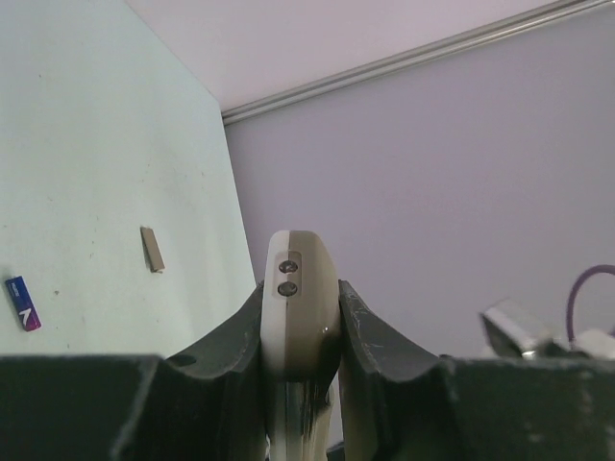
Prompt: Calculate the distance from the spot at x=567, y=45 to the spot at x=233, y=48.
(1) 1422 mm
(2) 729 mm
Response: 2

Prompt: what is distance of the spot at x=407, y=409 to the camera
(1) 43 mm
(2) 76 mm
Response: 1

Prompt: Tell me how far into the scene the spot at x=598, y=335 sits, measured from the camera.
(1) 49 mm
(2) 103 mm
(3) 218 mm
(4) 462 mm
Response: 3

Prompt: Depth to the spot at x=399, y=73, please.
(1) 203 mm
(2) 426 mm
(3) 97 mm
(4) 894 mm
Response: 4

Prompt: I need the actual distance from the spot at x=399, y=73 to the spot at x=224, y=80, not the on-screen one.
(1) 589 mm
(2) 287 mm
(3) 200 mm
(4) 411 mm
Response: 4

